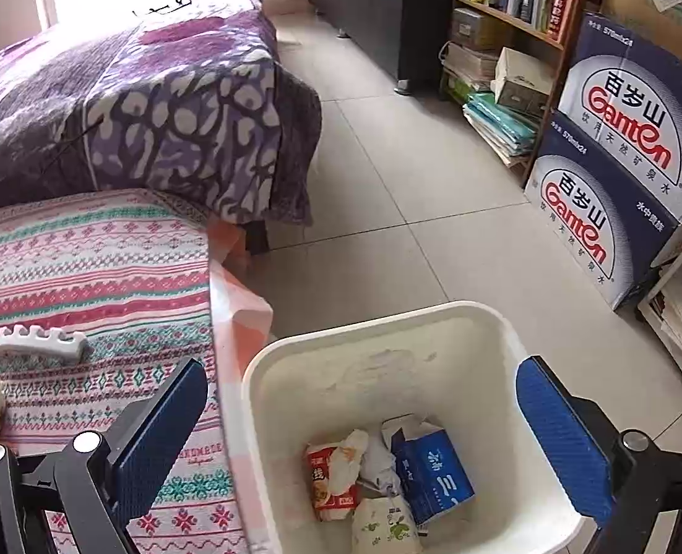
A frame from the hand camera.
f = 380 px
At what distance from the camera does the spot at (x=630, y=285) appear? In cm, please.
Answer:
55.8cm
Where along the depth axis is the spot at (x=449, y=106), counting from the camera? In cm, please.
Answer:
109.0cm
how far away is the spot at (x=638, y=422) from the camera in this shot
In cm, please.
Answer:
47.2cm
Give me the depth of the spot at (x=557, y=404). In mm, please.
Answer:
81mm
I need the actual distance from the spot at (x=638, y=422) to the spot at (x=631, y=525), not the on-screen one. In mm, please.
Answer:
663mm
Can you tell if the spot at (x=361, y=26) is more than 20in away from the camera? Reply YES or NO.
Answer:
YES
